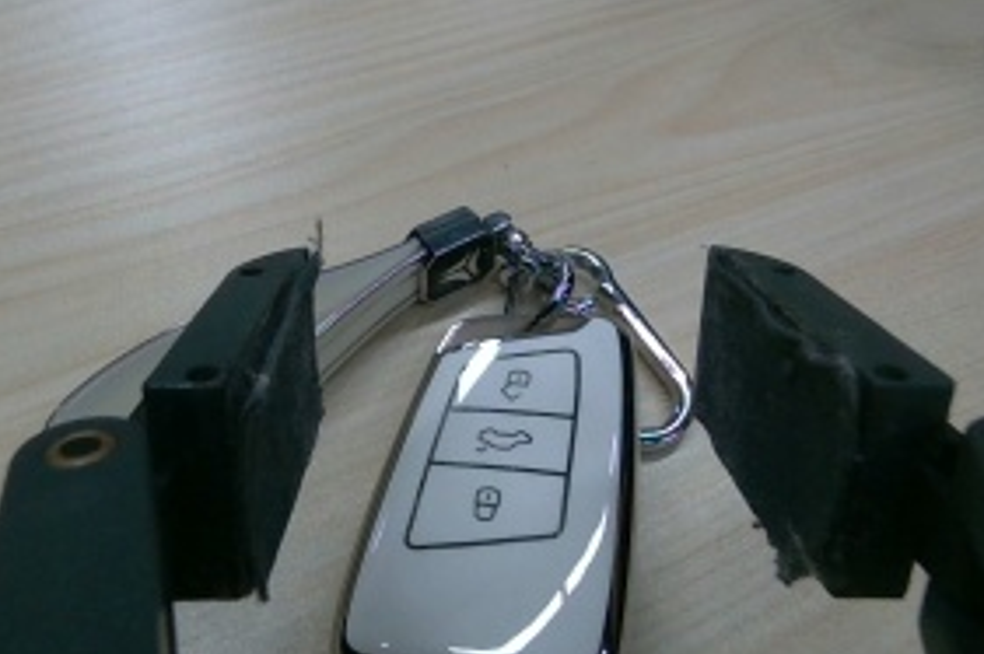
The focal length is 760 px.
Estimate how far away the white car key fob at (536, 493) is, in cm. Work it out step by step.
Real size ≈ 3.7 cm
Edges: (379, 493), (632, 493)
Size in the image = 632 - 379 = 253 px
Depth = focal length · real size / size in the image = 760 · 3.7 / 253 = 11.1 cm
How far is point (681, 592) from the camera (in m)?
0.122
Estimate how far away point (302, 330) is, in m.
0.091
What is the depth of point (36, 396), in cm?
13.9
